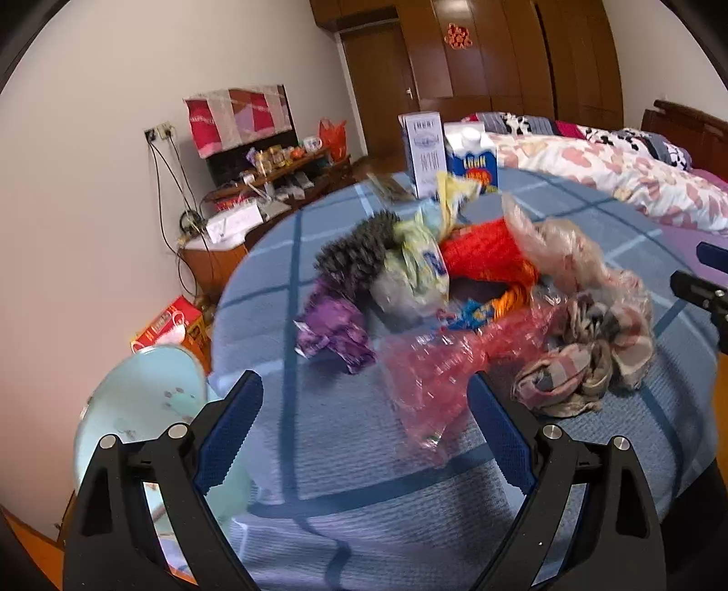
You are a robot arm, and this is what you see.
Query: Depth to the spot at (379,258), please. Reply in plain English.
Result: I'd say 185 mm.
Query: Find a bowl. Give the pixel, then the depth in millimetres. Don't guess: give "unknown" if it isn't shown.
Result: (137,409), 258 mm
